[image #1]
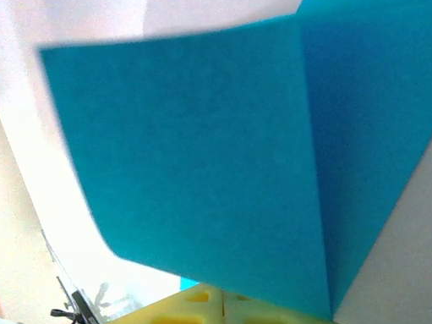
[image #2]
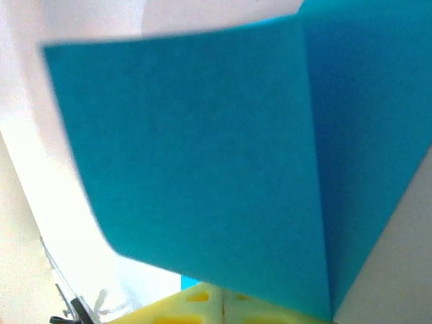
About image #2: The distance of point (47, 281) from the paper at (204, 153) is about 743 mm.
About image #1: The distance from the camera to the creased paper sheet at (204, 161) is 56 mm.
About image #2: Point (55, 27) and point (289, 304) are 144 mm apart.
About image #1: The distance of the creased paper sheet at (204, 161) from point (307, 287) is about 33 mm.
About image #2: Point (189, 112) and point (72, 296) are 557 mm apart.
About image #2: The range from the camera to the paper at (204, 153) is 61 mm.
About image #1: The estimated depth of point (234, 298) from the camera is 76 mm.
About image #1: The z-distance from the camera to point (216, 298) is 76 mm.
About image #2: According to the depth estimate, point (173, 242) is 72 mm from the camera.
